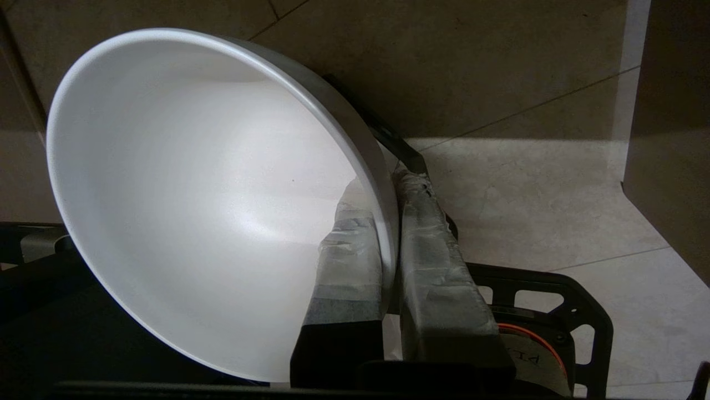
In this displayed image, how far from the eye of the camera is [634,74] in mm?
534

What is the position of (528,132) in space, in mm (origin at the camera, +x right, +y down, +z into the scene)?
(296, -118, 616)

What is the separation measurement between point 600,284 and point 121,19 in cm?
111.5

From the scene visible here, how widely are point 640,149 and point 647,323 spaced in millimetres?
423

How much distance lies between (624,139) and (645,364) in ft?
1.699

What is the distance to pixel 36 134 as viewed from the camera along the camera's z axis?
880mm

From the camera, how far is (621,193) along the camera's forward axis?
61.8 centimetres

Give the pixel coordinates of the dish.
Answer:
(193,211)

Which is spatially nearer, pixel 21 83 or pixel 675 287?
pixel 675 287

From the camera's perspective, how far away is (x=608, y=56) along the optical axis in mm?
536

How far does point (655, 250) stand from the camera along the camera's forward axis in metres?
0.645

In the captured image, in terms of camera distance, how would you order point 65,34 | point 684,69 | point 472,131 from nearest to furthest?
point 684,69
point 472,131
point 65,34

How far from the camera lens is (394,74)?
638mm

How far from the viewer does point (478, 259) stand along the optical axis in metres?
0.759

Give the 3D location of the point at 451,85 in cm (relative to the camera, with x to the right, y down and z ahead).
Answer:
(16.2, -19.9, 61.9)

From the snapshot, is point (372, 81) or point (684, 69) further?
point (372, 81)

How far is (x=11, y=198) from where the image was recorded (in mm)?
1013

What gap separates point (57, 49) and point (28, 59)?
10.4cm
